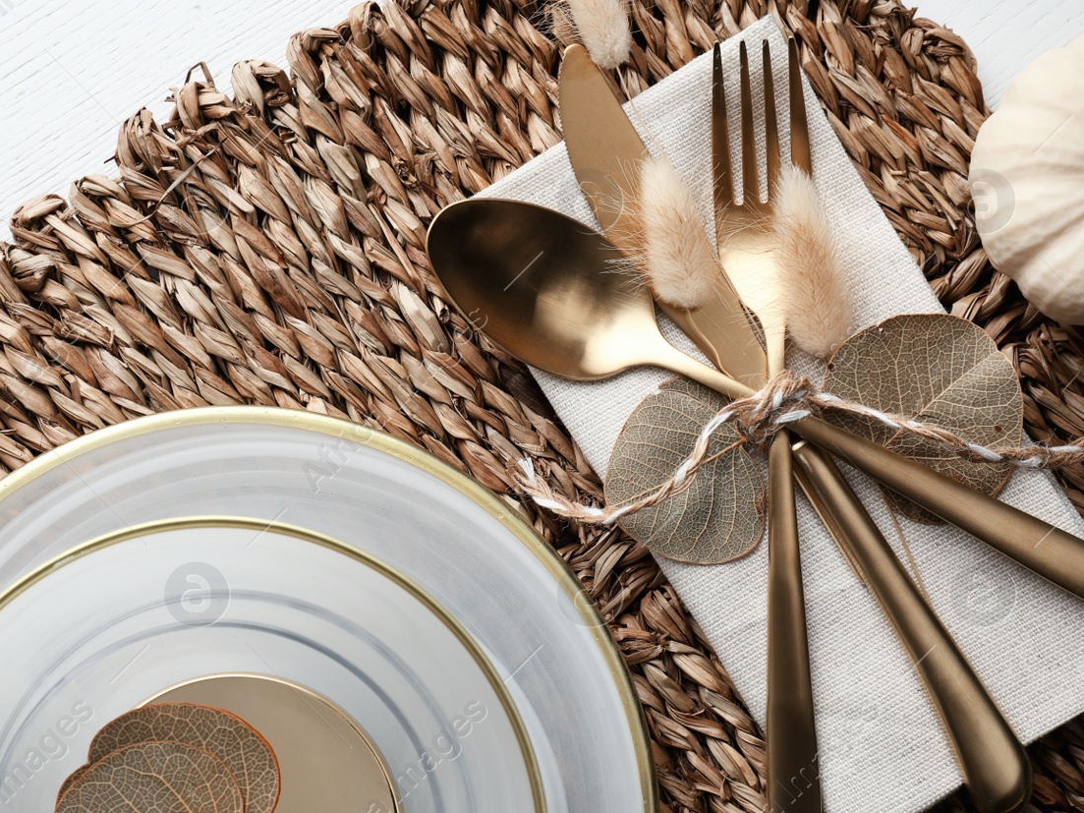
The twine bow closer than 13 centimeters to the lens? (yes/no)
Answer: no
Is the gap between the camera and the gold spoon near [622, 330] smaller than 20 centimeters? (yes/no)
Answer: no
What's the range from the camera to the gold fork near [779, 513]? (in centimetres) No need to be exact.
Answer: ~30 centimeters
